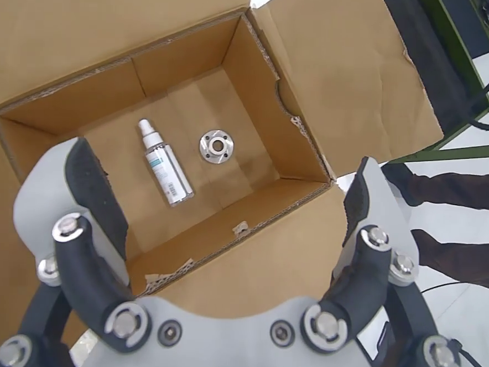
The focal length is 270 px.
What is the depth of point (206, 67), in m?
0.41
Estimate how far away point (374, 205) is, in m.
0.10
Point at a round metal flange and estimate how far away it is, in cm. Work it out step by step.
Position in the image: (215, 143)
Edges: (199, 146), (233, 146)
Size in pixels = 233 - 199 = 34 px
Real size ≈ 5.4 cm
Distance from the camera = focal length · real size / size in pixels = 270 · 5.4 / 34 = 42.9 cm
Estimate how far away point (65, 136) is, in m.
0.38
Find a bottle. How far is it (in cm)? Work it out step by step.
Position in the image: (164, 163)
Edges: (141, 119), (182, 200)
Size in pixels = √((182 - 141)² + (200 - 119)²) = 91 px
Real size ≈ 13.5 cm
Distance from the camera = focal length · real size / size in pixels = 270 · 13.5 / 91 = 40.1 cm
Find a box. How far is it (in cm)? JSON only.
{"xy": [99, 19], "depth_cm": 23.0}
